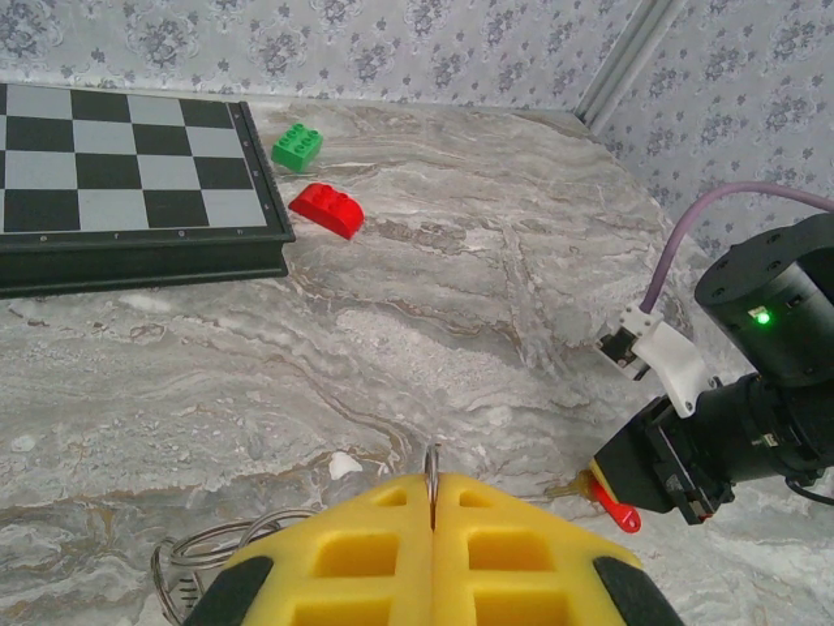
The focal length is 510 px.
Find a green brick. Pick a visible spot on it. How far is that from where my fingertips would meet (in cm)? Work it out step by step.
Where the fingertips would meet: at (430, 506), depth ≈ 9.3 cm
Green brick: at (296, 149), depth ≈ 48.9 cm
Forward = object depth − fingertip depth = 48.9 − 9.3 = 39.6 cm
Right of the fingertips ≈ -12.3 cm
Down from the fingertips ≈ -19.3 cm
Straight-line distance = √(forward² + right² + down²) = √(39.6² + (-12.3)² + (-19.3)²) = 45.7 cm
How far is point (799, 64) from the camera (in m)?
0.638
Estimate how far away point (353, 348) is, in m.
0.396
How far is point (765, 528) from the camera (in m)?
0.424
